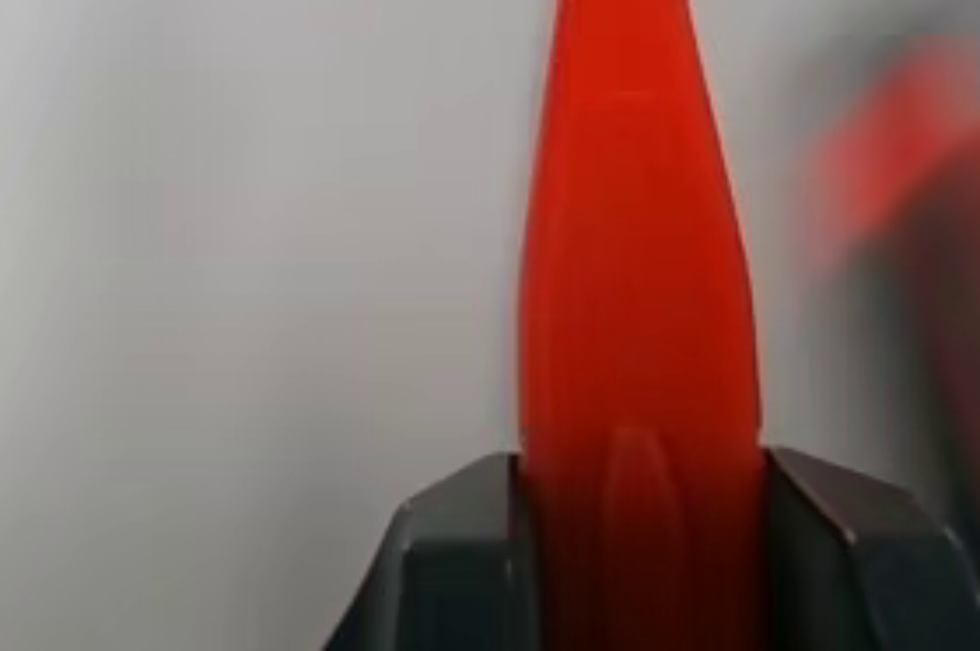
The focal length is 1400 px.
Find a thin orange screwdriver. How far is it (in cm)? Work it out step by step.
Location: (638, 285)
Edges: (520, 422), (762, 412)
Size in pixels = sqrt((762 - 520)^2 + (422 - 412)^2) = 242 px
Actual size: about 1.5 cm
Depth = focal length * actual size / size in pixels = 1400 * 1.5 / 242 = 8.7 cm
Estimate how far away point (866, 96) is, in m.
0.164
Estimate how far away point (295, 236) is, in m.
0.145
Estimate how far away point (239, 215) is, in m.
0.145
